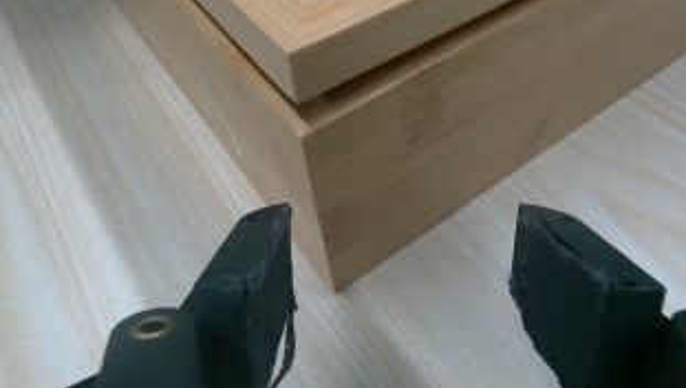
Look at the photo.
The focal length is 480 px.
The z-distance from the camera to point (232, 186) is 17.9 cm.
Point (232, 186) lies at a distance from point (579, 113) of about 13.0 cm.
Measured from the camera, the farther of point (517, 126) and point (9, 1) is point (9, 1).
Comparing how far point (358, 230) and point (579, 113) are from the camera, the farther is point (579, 113).
